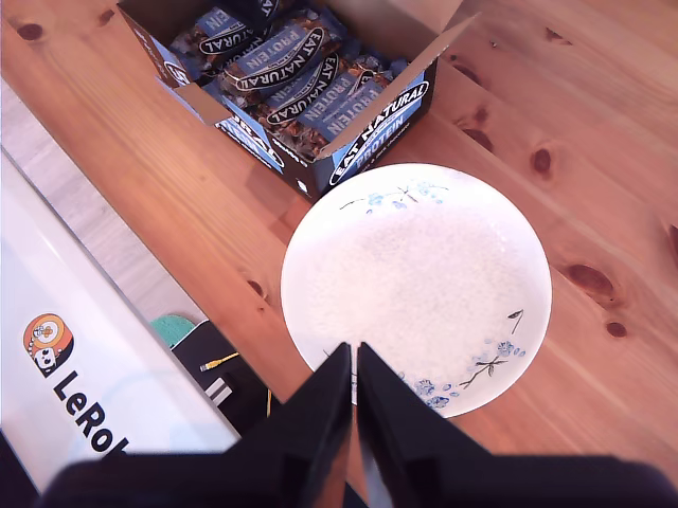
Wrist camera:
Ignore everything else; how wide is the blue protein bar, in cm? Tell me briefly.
The blue protein bar is roughly 4.2 cm across.

